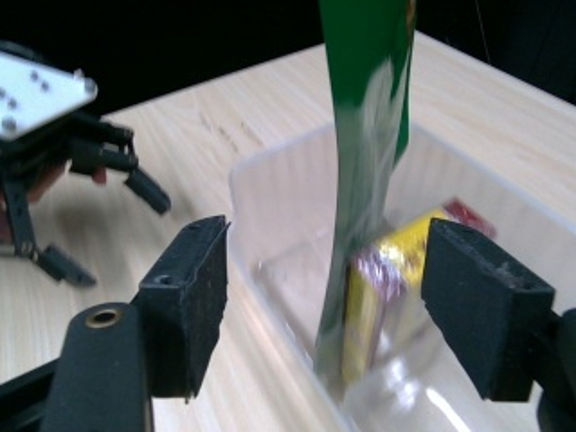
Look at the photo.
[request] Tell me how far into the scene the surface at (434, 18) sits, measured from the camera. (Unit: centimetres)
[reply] 129.5 cm
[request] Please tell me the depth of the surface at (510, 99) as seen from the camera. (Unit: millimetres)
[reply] 432 mm
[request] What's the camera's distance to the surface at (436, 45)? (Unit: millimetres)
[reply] 532 mm
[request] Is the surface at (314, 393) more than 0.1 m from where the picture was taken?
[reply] Yes
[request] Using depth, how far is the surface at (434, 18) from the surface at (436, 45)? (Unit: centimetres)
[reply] 91.8 cm
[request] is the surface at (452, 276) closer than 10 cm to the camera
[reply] Yes
